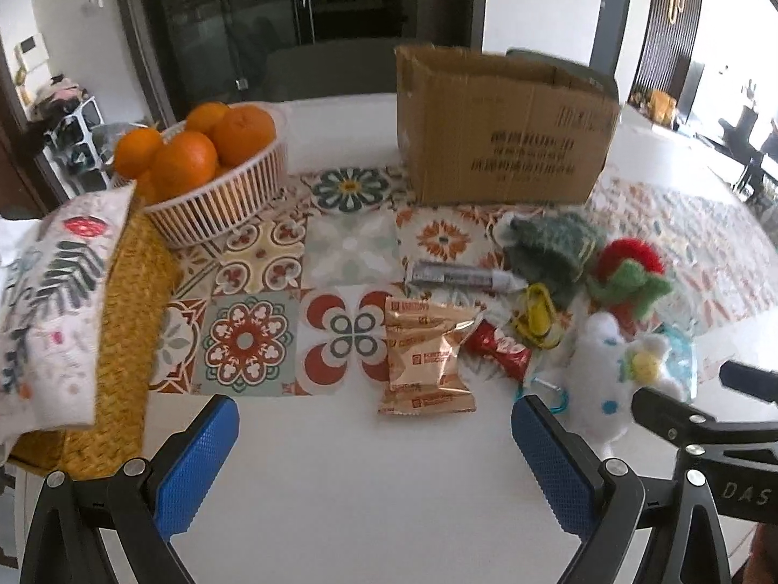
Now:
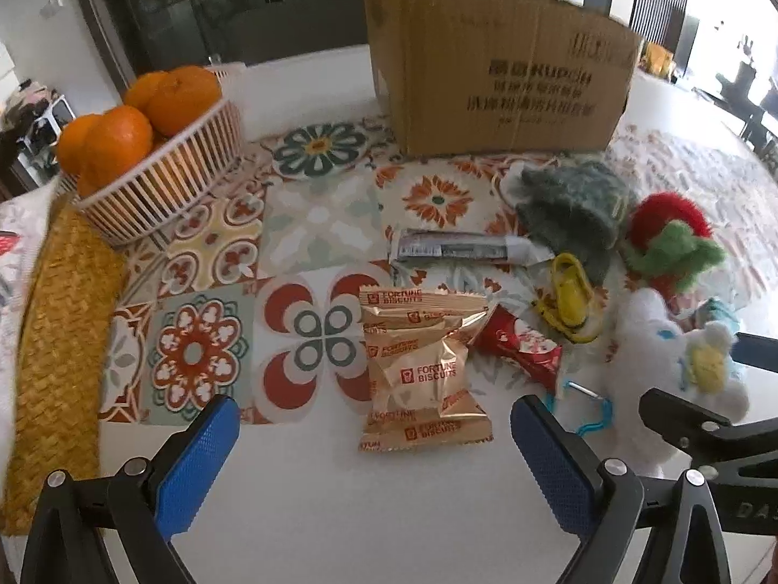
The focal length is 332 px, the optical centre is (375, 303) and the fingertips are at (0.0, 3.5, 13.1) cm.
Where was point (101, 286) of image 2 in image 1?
[160, 279]
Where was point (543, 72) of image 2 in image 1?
[533, 140]
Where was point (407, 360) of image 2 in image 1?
[416, 349]
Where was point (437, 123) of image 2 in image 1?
[447, 178]
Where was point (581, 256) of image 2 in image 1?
[551, 287]
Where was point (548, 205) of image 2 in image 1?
[527, 247]
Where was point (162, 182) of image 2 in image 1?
[223, 202]
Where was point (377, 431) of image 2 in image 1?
[392, 400]
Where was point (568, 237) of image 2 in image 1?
[542, 272]
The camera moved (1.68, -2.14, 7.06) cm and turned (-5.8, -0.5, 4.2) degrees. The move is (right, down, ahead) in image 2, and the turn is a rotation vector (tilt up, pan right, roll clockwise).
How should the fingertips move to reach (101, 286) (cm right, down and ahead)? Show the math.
Same point in image 1: (160, 279)
Lens distortion: too large to triangulate
Estimated depth ≈ 20.6 cm
Right of the camera ≈ -22.8 cm
Down from the camera ≈ -1.5 cm
From the fingertips = (right, down, depth) − fingertips = (-22.8, -1.5, 20.6) − (0.0, 3.5, 13.1) = (-22.8, -5.0, 7.5) cm
Between the fingers? no
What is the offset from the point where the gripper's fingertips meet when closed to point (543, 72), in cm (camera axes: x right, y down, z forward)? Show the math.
Same point in image 1: (533, 140)
Lens distortion: too large to triangulate
Estimated depth ≈ 19.2 cm
Right of the camera ≈ 13.5 cm
Down from the camera ≈ -18.5 cm
From the fingertips = (right, down, depth) − fingertips = (13.5, -18.5, 19.2) − (0.0, 3.5, 13.1) = (13.5, -22.0, 6.1) cm
Between the fingers? no
